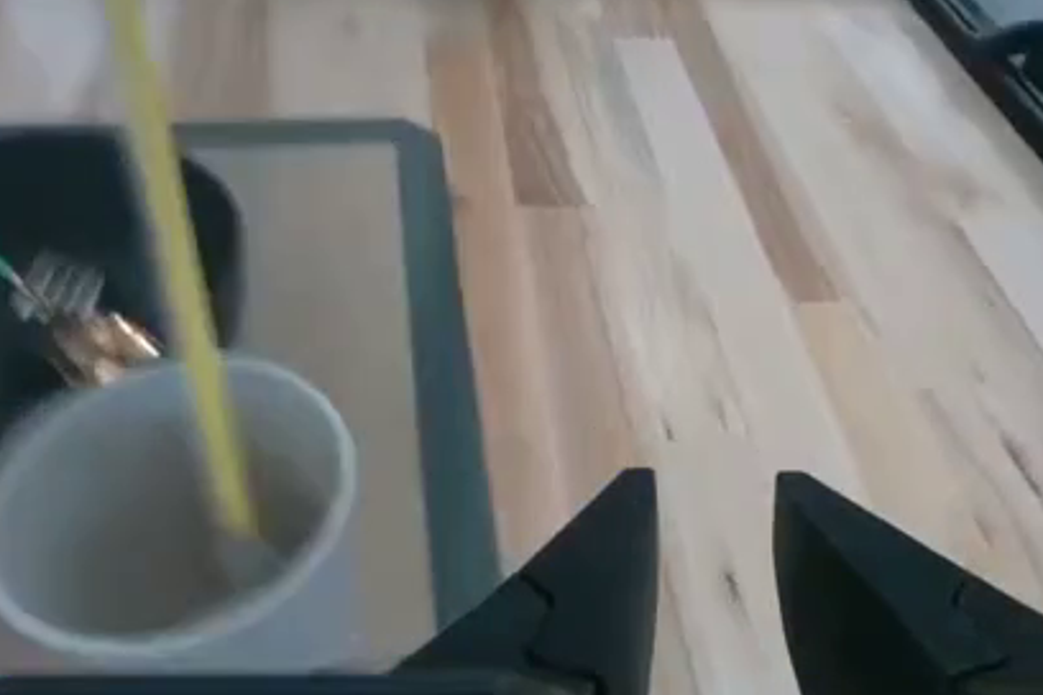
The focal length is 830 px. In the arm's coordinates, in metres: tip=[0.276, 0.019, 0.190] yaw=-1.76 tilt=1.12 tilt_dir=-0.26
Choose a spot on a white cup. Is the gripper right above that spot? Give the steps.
White cup: pixel (154, 525)
Where the gripper would land: below the picture
Error right in the picture ~ -0.136 m
Error up in the picture ~ 0.068 m
Picture right, in the arm's axes = (cos(yaw), sin(yaw)) = (cos(-1.76), sin(-1.76)) = (-0.188, -0.982)
Picture up, in the arm's axes = (-sin(yaw), cos(yaw)) = (0.982, -0.188)
Move = error right * picture right + error up * picture up = -0.136 * (-0.188, -0.982) + 0.068 * (0.982, -0.188) = (0.092, 0.121) m
Target = tip + move = (0.276, 0.019) + (0.092, 0.121) = (0.368, 0.140) m
Distance to move = sqrt(0.092**2 + 0.121**2) = 0.152 m
Lined up (within 0.02 m)? 0.152 >= 0.02, so no
